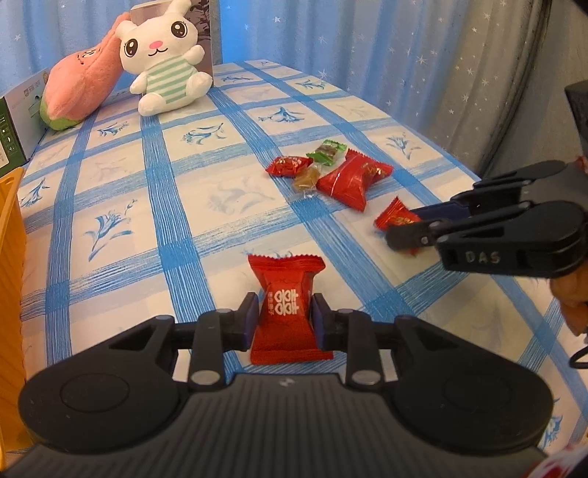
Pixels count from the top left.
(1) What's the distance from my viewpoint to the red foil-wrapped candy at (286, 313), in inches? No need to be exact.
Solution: ~5 inches.
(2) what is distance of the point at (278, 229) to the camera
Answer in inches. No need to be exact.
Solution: ~9 inches.
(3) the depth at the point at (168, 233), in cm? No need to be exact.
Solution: ~21 centimetres.
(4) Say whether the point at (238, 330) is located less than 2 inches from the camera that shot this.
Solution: No.
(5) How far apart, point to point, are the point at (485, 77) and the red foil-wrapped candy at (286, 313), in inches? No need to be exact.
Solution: ~45 inches.
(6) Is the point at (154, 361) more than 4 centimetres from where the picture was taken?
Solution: Yes.
